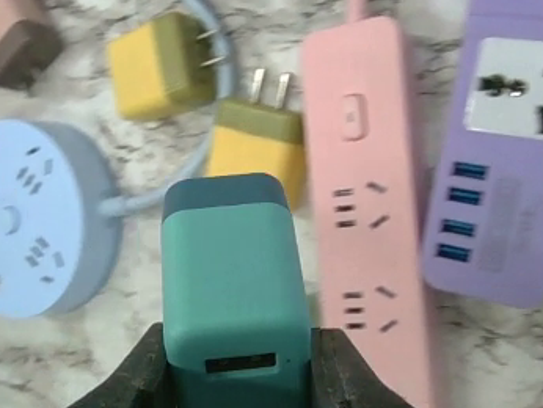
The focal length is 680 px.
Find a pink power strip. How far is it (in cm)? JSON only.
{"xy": [363, 156], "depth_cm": 27.2}
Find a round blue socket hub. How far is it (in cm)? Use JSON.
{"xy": [30, 236], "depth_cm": 35.8}
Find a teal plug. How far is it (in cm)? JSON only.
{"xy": [234, 289], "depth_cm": 12.8}
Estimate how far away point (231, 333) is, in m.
0.122
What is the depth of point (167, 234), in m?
0.138
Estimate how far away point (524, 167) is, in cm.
24.3
